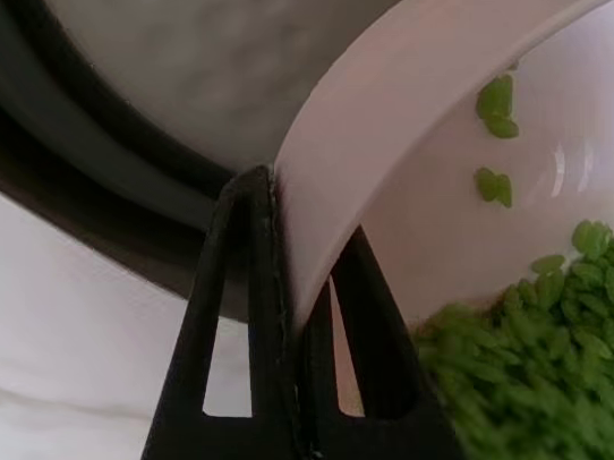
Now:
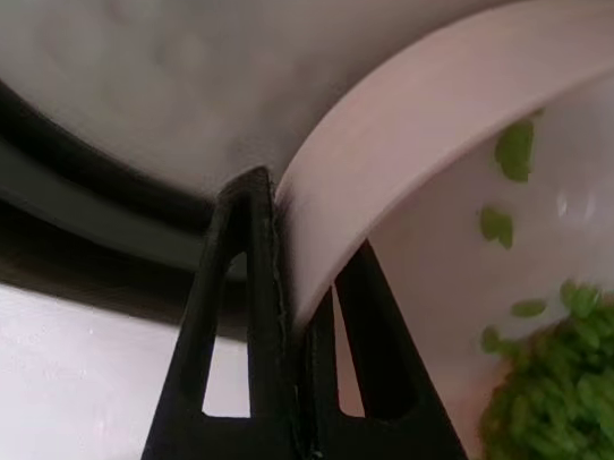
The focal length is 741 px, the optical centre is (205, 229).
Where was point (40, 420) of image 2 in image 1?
out of view
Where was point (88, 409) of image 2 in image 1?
out of view
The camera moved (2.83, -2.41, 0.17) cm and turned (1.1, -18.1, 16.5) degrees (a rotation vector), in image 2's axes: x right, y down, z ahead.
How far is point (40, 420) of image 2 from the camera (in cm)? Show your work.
Same point in image 1: out of view, so can't triangulate
Depth ~ 40.1 cm
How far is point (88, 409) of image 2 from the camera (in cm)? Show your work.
Same point in image 1: out of view, so can't triangulate
Depth ~ 39.3 cm
